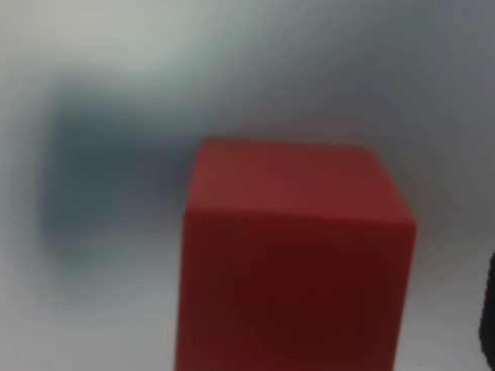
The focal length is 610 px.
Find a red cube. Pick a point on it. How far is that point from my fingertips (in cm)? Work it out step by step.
Where the fingertips would meet: at (222, 292), depth ~ 12.0 cm
Red cube: at (299, 232), depth ~ 10.4 cm
Ahead = object depth - fingertip depth = 10.4 - 12.0 = -1.6 cm
Right of the fingertips ~ 1.2 cm
Down from the fingertips ~ -1.4 cm
Distance = sqrt(ahead**2 + right**2 + down**2) = sqrt((-1.6)**2 + 1.2**2 + (-1.4)**2) = 2.4 cm
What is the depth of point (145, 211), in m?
0.145
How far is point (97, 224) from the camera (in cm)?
14.7
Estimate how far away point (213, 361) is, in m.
0.111
